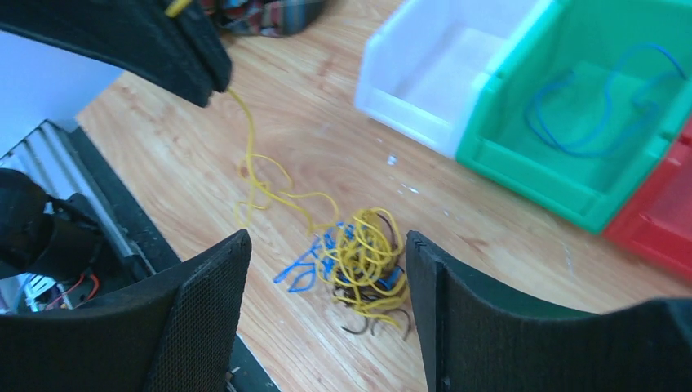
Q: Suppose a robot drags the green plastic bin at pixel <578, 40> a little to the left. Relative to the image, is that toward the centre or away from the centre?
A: toward the centre
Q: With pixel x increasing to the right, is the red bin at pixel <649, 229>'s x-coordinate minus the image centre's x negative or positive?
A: positive
